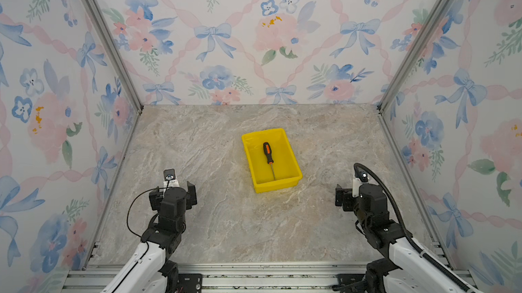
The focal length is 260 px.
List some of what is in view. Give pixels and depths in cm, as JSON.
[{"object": "black orange handled screwdriver", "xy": [267, 148], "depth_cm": 103.8}, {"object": "yellow plastic bin", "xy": [287, 172], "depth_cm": 99.9}]
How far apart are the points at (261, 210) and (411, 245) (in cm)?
46.4
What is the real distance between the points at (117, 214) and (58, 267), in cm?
20.8
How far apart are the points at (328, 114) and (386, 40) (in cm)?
37.8
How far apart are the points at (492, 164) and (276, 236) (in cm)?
65.1
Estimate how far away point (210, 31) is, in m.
0.971
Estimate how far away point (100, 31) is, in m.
0.928
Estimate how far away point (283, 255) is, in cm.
81.5
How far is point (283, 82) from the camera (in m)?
1.163
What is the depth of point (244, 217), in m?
0.892
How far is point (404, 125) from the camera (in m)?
1.097
